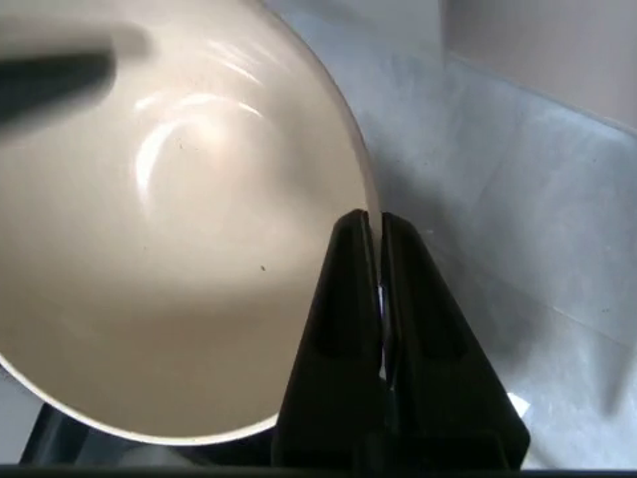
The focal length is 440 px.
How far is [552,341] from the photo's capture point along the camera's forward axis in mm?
629

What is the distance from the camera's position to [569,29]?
1.565 feet

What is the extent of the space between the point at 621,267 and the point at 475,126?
29.0 centimetres

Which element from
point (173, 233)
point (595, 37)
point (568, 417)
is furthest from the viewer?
point (568, 417)

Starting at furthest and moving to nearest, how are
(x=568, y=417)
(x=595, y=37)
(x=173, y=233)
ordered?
(x=568, y=417), (x=595, y=37), (x=173, y=233)

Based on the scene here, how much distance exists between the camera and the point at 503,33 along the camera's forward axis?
1.643 feet

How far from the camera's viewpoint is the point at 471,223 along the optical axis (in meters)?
0.653

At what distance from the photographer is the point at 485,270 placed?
653 mm

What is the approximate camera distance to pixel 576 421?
62.5cm

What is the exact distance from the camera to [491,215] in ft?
2.108

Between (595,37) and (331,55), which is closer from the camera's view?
(595,37)

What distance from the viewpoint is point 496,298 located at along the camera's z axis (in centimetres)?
65.0

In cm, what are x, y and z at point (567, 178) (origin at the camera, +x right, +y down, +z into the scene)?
(35.9, -8.7, 60.4)

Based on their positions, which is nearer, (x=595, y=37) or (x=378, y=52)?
(x=595, y=37)

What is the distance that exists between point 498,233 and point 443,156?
0.470 feet

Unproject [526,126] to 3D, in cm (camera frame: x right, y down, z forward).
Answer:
(30.4, -16.4, 61.6)

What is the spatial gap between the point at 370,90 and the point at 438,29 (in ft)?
0.834

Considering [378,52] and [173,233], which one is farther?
[378,52]

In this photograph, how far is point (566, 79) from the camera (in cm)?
48.5

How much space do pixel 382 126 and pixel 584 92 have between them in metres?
0.287

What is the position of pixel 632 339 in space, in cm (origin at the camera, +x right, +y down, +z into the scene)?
(45.1, 14.4, 59.5)

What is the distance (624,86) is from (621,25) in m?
0.066

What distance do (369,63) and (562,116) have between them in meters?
0.297
